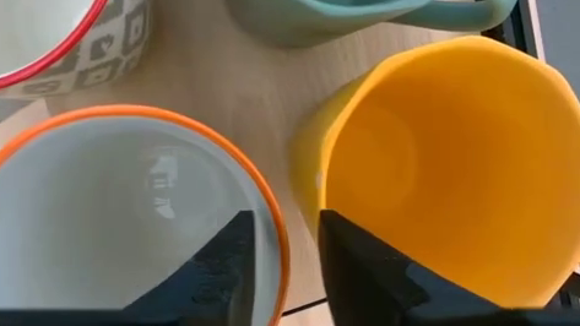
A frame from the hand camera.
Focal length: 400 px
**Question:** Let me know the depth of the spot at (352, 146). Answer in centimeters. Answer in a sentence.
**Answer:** From the lens, the spot at (352, 146) is about 21.5 cm away.

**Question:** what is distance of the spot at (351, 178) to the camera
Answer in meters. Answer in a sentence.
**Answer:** Seen from the camera, the spot at (351, 178) lies at a depth of 0.217 m.

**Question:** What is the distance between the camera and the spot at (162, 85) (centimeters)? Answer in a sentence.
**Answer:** From the viewpoint of this photo, the spot at (162, 85) is 19.7 cm away.

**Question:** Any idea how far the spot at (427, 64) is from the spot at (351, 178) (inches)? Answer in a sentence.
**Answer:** The distance of the spot at (427, 64) from the spot at (351, 178) is about 3.7 in.

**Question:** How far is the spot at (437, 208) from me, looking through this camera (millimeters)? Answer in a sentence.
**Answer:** The distance between the lens and the spot at (437, 208) is 192 mm.

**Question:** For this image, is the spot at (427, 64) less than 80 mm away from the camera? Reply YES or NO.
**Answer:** NO.

